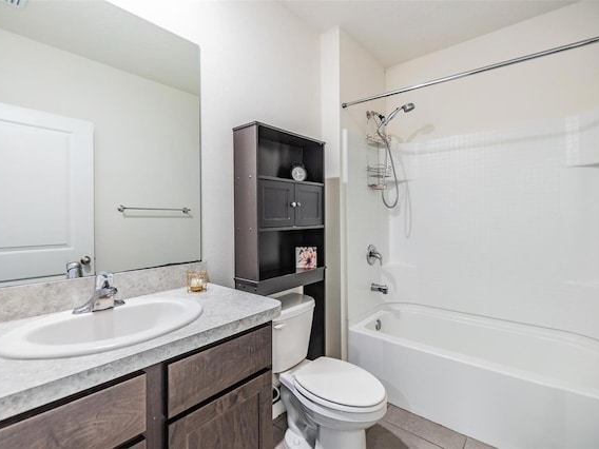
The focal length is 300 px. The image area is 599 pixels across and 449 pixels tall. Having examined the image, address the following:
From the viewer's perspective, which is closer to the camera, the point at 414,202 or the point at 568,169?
the point at 568,169

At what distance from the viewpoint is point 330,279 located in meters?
2.12

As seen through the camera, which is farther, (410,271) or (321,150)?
(410,271)

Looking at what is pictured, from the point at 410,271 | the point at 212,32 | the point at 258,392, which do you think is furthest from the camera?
the point at 410,271

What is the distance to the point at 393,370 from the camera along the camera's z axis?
1854mm

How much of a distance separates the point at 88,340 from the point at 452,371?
174 centimetres

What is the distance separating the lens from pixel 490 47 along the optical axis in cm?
223

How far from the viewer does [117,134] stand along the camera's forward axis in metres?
1.22

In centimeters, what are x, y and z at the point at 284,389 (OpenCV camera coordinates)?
(-8, 91, 163)

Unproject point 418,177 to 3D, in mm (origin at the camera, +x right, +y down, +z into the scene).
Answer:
(1012, -400, 2494)

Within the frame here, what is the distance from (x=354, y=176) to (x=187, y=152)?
1195mm

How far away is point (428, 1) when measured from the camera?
6.17 feet

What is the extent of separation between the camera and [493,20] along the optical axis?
2070 millimetres

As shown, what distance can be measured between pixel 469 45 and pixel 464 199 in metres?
1.23

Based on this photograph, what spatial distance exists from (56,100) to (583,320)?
115 inches

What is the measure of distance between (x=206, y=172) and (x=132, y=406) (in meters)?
1.04

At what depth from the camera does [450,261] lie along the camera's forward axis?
2334mm

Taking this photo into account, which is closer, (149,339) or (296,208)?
(149,339)

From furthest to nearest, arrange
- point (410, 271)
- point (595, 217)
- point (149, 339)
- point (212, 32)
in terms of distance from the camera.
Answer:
point (410, 271) → point (595, 217) → point (212, 32) → point (149, 339)

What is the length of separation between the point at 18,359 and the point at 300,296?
124 cm

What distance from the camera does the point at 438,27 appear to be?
215 cm

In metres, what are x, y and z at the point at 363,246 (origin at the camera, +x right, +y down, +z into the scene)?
(0.50, 0.17, 2.28)

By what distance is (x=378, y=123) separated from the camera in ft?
8.35
